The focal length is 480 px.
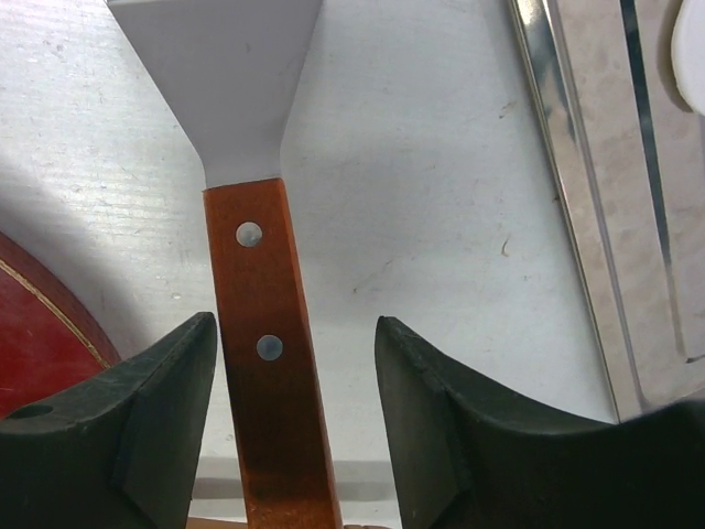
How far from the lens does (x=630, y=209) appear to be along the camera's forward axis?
0.697ft

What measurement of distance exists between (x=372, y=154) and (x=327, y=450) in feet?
0.347

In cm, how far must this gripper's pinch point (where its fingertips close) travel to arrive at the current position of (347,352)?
7.4

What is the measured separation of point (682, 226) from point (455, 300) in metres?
0.104

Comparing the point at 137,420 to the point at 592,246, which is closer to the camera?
the point at 137,420

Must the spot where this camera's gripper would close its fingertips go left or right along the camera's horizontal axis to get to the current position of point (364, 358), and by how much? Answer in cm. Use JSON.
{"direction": "right", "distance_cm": 2.3}

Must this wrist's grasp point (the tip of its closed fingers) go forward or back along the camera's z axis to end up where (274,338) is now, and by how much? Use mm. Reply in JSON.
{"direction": "back", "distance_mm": 27}

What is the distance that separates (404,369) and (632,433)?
6.6 centimetres

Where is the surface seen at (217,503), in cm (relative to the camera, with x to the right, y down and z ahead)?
(-7.0, 12.4, 24.2)

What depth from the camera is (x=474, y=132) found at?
0.184 m

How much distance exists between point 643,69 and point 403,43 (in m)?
0.092

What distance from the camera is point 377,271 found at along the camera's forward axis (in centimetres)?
20.2

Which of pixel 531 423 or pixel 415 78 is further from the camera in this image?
pixel 415 78

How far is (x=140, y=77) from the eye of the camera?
0.492 feet

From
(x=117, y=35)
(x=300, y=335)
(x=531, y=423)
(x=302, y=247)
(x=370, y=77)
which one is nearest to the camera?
(x=531, y=423)

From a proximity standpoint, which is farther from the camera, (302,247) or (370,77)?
(302,247)

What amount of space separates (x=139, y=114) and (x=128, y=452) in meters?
0.122

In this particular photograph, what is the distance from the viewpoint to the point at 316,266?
0.195 m

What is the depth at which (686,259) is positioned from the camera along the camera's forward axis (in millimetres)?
231

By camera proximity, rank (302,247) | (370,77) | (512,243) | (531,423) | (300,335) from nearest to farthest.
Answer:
(531,423), (300,335), (370,77), (302,247), (512,243)

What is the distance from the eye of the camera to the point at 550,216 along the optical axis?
20.8 cm

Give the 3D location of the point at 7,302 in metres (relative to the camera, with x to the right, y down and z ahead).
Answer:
(-0.132, 0.015, 0.170)

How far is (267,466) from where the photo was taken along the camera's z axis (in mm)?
118

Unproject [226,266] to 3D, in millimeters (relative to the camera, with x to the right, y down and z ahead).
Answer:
(-33, 0, 122)

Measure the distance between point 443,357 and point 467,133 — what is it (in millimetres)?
106

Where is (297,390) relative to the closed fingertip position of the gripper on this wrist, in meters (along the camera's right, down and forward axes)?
(0.004, 0.014, -0.028)

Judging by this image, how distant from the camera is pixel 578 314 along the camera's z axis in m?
0.236
